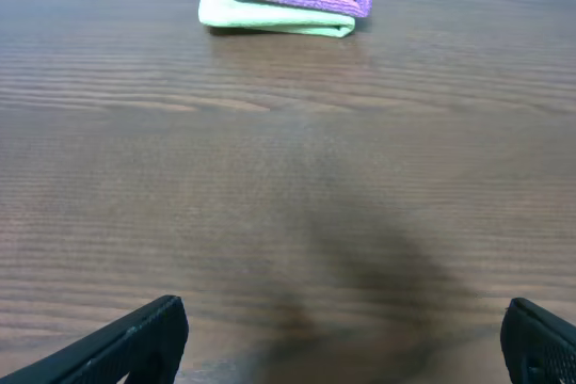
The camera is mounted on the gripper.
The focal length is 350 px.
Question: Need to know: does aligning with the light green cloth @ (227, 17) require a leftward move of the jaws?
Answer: yes

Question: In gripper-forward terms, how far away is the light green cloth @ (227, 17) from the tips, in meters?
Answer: 0.316 meters.

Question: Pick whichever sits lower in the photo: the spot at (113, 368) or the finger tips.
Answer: The spot at (113, 368).

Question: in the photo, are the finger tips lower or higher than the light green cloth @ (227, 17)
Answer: Lower.

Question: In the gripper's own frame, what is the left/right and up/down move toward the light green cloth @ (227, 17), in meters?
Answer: Left 0.113 meters; up 0.078 meters.

